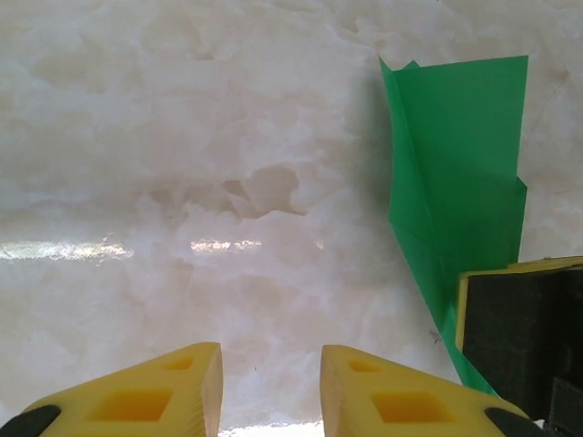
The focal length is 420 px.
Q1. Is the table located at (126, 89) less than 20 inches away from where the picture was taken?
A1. yes

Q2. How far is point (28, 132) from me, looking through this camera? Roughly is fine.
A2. 7 inches

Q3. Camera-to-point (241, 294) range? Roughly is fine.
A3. 8 inches

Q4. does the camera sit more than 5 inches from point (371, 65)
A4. yes

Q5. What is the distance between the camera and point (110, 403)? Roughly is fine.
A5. 3 inches

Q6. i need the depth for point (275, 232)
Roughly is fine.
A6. 9 inches

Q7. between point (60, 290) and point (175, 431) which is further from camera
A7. point (60, 290)

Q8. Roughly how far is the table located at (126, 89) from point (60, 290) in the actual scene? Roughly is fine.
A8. 4 inches

